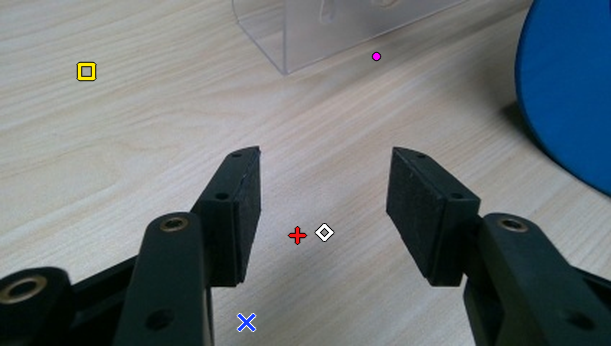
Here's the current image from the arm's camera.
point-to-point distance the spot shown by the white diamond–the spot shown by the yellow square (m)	0.169
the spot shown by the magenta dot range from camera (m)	0.207
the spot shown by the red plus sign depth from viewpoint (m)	0.141
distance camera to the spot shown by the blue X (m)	0.122
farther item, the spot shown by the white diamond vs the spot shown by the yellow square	spot shown by the yellow square
